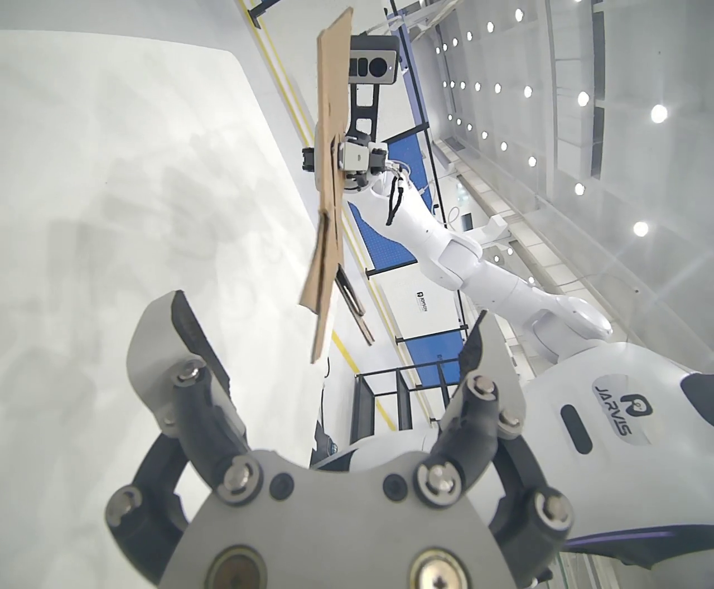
<question>What's the as-the-crow-flies distance from point (204,313) to point (167,471) (meters)? Digits only.</question>
<answer>0.26</answer>
<question>Point (630,272) is how far from the camera (meters)? Digits only.</question>
<answer>3.48</answer>
<question>Measure point (285,260) to point (630,272), straight line. (Unit: meters) Digits only.</question>
<answer>5.13</answer>
